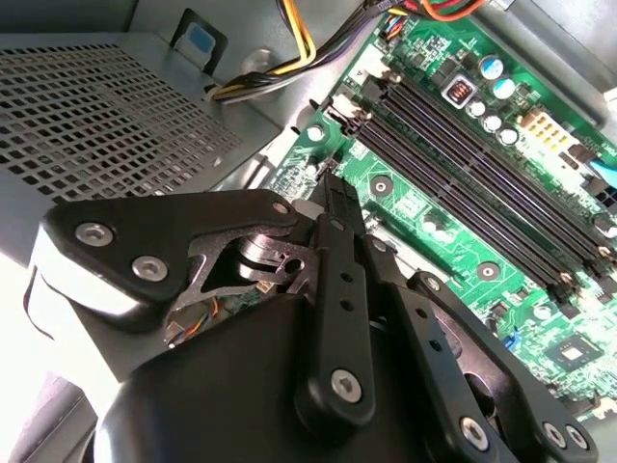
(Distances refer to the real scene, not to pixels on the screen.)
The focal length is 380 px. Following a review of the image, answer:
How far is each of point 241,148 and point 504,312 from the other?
16.7cm

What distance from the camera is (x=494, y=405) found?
93 millimetres

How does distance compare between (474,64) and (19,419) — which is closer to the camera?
(19,419)

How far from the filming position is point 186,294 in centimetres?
9.4

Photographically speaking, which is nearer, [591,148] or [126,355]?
[126,355]

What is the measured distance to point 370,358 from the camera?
7.3 centimetres

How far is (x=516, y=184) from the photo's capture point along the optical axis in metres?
0.177

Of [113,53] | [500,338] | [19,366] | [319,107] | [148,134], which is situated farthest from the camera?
[500,338]

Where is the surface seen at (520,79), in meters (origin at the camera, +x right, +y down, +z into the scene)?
(0.091, -0.064, 0.162)

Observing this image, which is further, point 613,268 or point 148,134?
point 613,268

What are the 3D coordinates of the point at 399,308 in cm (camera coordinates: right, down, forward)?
(2.3, 1.9, 9.4)

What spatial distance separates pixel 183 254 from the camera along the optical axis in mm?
81

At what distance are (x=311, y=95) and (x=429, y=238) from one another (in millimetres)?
98

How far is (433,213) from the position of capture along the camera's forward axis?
19.8 cm

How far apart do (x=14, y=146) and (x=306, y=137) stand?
12.7cm

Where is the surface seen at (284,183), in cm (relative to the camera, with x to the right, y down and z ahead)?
(-1.2, -2.5, 21.1)

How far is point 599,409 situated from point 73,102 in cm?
30.6

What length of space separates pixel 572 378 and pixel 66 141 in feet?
0.909

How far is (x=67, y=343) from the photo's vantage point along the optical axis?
7.2 cm

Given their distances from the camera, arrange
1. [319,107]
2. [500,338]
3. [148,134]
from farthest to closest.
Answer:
[500,338], [319,107], [148,134]

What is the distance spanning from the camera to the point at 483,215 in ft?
0.612

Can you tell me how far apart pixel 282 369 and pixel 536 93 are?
6.40 inches

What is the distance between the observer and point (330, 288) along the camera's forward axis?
8.8cm
